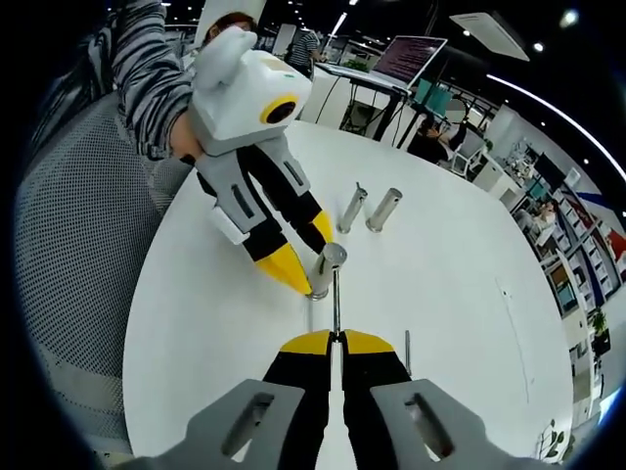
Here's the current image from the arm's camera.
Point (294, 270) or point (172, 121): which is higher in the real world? Point (172, 121)
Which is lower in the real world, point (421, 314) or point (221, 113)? Point (421, 314)
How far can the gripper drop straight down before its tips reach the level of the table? 5.2 cm
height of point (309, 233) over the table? 4.5 cm
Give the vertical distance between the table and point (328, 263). 5.9 cm
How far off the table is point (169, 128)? 12.0 cm
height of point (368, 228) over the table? 0.0 cm
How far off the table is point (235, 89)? 15.5 cm
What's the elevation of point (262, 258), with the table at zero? 5.9 cm
